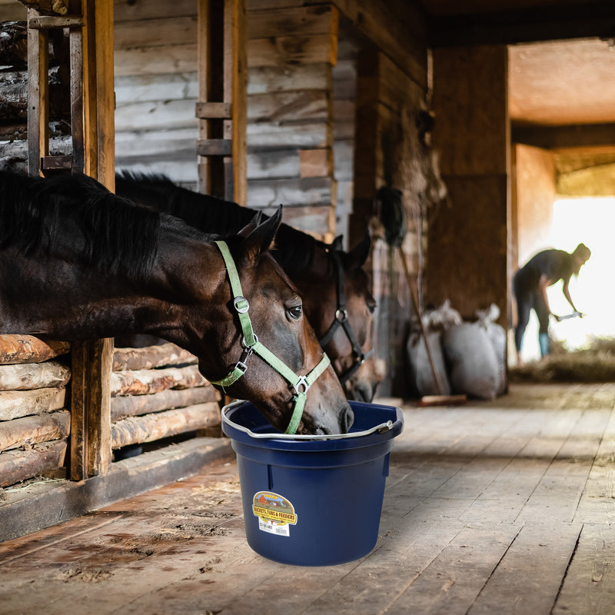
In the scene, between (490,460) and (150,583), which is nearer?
(150,583)

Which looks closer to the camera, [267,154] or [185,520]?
[185,520]

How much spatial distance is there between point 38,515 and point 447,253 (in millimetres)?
5532

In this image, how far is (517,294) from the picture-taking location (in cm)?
907

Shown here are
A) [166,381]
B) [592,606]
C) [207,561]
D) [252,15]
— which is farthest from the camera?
[252,15]

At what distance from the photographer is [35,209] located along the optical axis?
2.17 metres

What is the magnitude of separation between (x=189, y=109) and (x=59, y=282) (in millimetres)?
3670

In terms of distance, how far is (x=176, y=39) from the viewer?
5.54m

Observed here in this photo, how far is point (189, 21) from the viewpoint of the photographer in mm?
5496

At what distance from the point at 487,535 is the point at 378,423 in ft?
1.75

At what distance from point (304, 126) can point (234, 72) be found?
4.43 feet

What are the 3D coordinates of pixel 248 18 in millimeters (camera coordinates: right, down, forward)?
(-436, -2140, 5355)

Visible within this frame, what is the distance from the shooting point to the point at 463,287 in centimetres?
724

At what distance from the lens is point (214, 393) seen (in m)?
3.93

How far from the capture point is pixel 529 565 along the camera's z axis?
6.93 ft

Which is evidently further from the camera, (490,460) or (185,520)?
(490,460)

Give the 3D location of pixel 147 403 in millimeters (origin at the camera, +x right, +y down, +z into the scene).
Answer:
(-727, 436, 3293)

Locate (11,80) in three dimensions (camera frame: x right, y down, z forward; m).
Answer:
(-1.29, -0.99, 3.15)

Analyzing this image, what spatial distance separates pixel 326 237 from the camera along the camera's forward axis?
16.1 feet

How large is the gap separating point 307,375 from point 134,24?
14.3 ft

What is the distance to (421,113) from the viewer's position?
712 centimetres

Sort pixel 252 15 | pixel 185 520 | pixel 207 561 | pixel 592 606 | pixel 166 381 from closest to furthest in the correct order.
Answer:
pixel 592 606
pixel 207 561
pixel 185 520
pixel 166 381
pixel 252 15

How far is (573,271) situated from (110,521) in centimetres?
737
